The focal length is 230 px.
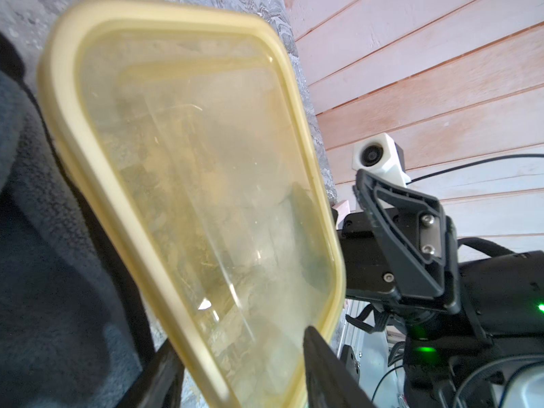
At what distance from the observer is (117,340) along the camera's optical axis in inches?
3.98

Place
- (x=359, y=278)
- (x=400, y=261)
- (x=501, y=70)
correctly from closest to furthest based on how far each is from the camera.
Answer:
(x=400, y=261)
(x=359, y=278)
(x=501, y=70)

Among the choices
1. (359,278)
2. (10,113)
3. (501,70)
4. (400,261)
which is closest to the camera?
(10,113)

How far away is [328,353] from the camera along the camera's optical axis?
79 mm

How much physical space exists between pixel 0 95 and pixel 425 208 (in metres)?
0.215

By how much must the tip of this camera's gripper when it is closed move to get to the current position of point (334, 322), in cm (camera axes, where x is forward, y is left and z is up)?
(6.5, -5.2, -2.2)

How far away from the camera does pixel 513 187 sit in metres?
0.399

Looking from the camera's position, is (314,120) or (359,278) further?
(314,120)

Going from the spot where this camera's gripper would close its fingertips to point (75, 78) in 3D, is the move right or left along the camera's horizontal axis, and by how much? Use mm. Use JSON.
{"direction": "left", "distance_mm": 38}

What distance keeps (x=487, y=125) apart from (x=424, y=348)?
32.2cm

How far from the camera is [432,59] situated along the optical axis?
0.351 metres

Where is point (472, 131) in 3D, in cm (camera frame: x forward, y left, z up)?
(38.0, -29.5, 10.0)

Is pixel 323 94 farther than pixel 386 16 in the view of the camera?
Yes

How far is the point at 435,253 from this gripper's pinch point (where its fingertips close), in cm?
13.3

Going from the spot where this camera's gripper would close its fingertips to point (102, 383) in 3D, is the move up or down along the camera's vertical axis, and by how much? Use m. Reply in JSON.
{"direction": "down", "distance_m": 0.023}

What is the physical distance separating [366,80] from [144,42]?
0.389 meters

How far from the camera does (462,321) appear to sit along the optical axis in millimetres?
198

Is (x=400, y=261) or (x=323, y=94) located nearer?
(x=400, y=261)

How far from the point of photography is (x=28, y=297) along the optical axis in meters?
0.078

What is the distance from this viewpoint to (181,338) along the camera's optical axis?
67 mm

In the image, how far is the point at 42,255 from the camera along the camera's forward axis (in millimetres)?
82

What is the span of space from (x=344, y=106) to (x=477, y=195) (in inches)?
10.26

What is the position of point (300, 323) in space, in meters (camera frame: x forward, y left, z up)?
(0.144, -0.017, -0.070)

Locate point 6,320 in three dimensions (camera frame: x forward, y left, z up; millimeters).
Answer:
(72, 98, -40)

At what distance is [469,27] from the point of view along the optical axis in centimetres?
32.3

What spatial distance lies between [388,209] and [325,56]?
31.7 centimetres

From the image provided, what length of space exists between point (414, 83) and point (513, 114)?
0.129m
